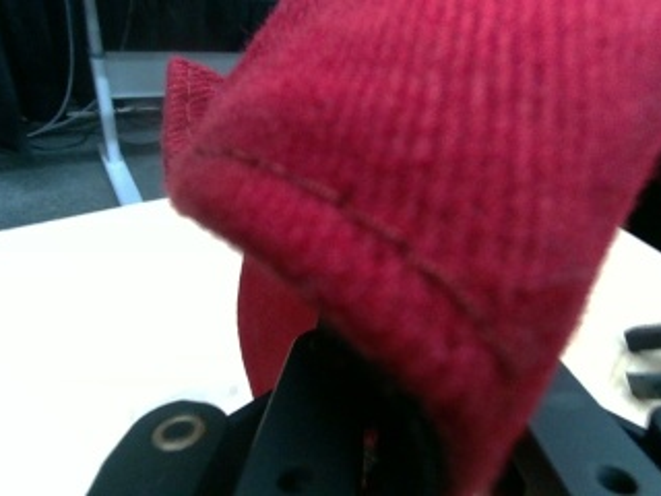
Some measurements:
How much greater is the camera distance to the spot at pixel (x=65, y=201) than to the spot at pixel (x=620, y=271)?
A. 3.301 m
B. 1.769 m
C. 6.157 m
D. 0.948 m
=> D.
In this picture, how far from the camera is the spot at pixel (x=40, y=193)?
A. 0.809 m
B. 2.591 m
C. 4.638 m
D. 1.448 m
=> D.
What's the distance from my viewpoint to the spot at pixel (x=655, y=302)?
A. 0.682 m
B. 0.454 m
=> B.
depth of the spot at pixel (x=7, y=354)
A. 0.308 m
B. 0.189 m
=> A.
